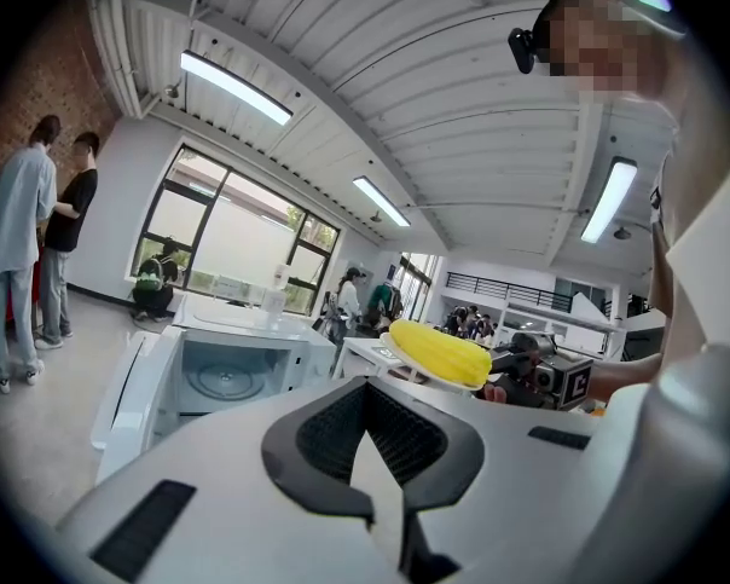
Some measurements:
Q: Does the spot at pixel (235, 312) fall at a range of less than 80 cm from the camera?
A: yes
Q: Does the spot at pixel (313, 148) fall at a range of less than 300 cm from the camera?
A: yes
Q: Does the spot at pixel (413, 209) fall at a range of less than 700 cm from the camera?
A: yes
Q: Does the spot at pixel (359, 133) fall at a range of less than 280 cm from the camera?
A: yes
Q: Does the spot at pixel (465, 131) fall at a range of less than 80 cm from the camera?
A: no
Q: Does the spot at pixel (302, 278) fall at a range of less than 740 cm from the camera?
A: yes
